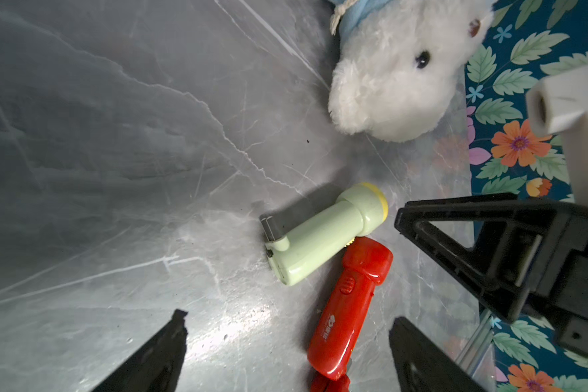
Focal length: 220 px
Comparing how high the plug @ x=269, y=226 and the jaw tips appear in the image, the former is higher.
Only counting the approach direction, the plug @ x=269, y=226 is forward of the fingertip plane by 0.09 metres.
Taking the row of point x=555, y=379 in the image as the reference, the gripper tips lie above it.
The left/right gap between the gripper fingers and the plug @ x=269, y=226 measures 0.02 metres left.
